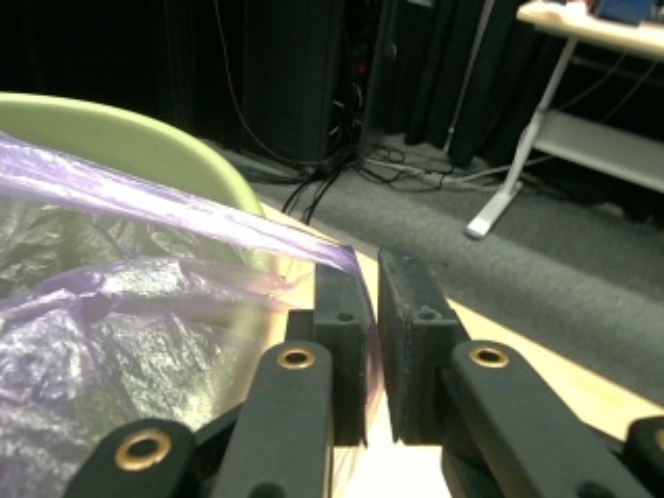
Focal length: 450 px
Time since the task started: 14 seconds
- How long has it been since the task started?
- It has been 14 seconds since the task started.
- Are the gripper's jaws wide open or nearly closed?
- Nearly closed
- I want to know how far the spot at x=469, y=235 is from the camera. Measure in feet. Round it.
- 5 feet
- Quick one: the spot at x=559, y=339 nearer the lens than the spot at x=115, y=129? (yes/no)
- no
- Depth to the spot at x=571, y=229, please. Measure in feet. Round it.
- 6 feet
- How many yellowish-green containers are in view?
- One
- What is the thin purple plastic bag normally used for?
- Lining a bin to hold trash
